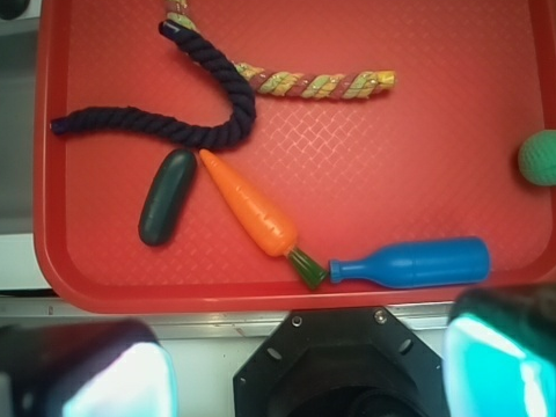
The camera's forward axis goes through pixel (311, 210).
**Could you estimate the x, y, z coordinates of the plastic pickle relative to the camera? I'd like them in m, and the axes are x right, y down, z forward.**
[-0.099, -0.009, 0.260]

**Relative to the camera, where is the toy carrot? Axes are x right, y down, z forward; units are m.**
[-0.041, -0.002, 0.261]

